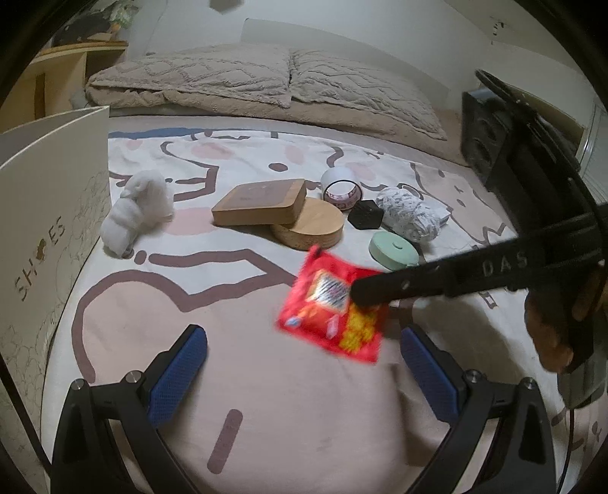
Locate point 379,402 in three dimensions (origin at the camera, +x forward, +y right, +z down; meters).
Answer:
(0.104, 0.042, 0.077)

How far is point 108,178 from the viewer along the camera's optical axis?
0.156 metres

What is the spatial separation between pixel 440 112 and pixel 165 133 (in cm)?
133.3

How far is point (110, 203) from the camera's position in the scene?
0.167 metres

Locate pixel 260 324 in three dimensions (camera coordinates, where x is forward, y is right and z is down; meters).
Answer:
(0.130, -0.024, 0.037)

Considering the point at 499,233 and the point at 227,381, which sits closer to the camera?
the point at 227,381

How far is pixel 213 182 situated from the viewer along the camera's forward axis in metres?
0.236

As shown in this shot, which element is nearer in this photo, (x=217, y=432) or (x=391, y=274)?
(x=217, y=432)

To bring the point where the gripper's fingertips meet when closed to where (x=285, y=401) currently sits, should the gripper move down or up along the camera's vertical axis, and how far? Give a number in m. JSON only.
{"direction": "down", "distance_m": 0.034}

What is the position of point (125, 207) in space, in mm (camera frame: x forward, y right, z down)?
(136, -133, -40)

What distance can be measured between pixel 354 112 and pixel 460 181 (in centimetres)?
42.1

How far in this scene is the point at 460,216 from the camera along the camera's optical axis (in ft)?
1.062

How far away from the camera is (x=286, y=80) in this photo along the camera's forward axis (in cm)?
58.2

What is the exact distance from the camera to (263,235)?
189mm

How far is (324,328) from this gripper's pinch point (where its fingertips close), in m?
0.014

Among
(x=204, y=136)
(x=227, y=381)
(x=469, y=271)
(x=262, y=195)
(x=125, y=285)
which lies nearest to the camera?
(x=469, y=271)

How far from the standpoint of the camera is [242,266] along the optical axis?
0.524 ft

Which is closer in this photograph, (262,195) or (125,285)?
(125,285)

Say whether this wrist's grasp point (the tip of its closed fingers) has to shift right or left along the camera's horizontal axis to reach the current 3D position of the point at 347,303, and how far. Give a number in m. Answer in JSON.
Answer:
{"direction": "right", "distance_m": 0.029}

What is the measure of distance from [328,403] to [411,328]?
56 mm

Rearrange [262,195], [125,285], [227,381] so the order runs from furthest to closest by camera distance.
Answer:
[262,195], [125,285], [227,381]

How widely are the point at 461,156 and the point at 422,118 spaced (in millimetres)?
268

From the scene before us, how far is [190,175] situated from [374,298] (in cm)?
23.9

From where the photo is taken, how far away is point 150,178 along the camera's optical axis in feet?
0.466

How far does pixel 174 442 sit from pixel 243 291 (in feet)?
0.330

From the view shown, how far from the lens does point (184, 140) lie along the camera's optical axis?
298 millimetres

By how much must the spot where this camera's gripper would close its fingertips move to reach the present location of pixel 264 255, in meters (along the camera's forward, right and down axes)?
(0.041, -0.027, -0.038)
